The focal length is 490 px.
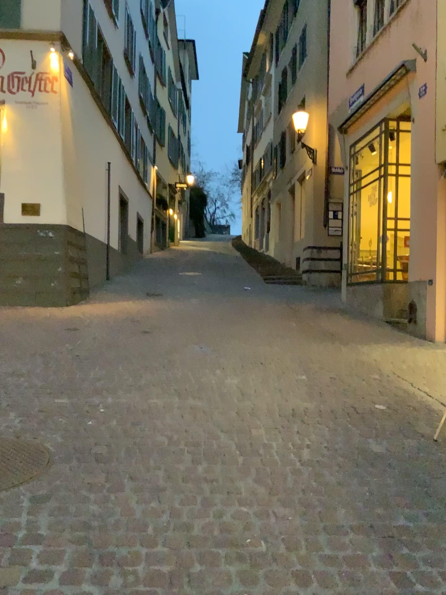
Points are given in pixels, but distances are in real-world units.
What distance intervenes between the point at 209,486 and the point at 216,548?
512 millimetres

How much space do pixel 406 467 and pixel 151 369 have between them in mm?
2511

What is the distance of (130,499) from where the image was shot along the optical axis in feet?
7.62

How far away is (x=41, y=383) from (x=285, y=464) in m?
2.22

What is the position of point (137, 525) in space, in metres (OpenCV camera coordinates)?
(-0.37, 1.01, 2.12)

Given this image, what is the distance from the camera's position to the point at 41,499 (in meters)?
2.29

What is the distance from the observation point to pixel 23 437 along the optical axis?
2959mm

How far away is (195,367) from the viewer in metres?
4.83

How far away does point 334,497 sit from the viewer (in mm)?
2471

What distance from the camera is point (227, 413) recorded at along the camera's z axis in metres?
3.56

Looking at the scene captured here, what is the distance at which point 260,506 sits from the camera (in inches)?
92.4

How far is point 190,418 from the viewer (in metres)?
3.42

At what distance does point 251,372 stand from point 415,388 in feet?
4.87

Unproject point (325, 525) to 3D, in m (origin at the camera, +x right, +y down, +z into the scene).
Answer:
(0.47, 1.06, 2.23)

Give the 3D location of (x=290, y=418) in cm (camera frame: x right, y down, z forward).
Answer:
(49, 91, 353)

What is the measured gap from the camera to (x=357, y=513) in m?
2.34

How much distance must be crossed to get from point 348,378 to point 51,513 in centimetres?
307
